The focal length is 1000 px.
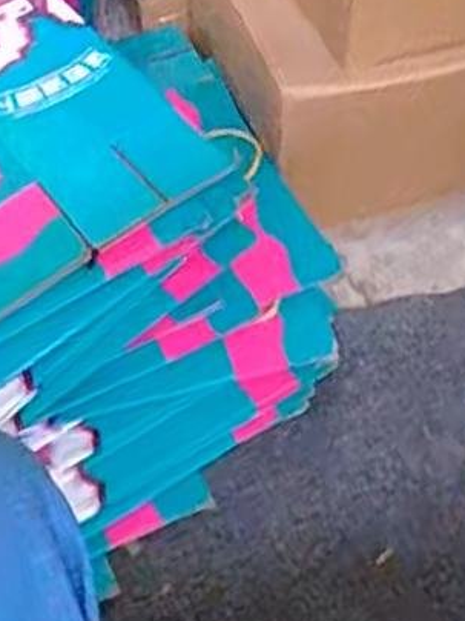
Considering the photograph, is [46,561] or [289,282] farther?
[289,282]

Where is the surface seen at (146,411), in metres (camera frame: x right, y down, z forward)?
(-0.072, 0.083, 0.864)

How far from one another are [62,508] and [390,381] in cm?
58.8

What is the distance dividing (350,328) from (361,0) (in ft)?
1.066

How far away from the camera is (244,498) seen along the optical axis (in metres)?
0.891

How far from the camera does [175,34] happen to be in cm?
114.9

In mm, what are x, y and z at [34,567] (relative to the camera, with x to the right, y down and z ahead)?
(-77, 99, 410)

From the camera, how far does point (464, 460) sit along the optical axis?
912mm

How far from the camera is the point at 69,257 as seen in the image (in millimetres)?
785

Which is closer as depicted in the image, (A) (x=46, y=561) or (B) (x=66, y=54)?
(A) (x=46, y=561)

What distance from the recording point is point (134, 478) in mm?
860

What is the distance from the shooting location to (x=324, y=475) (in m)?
0.899

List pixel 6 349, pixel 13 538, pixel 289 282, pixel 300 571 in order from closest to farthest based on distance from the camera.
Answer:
pixel 13 538 < pixel 6 349 < pixel 300 571 < pixel 289 282

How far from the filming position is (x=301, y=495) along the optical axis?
0.889 metres

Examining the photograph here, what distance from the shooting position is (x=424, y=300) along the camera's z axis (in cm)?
105.0

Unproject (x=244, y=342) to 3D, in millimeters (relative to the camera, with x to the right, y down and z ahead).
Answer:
(11, 26, 880)

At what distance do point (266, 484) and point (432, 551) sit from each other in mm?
150

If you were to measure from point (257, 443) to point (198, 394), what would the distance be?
79mm

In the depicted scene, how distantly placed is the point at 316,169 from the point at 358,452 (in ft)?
1.002

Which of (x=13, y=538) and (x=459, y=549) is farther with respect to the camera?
(x=459, y=549)

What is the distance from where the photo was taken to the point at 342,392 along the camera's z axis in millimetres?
959

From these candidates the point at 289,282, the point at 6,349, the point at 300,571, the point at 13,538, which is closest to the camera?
the point at 13,538

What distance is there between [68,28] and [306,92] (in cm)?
24.3
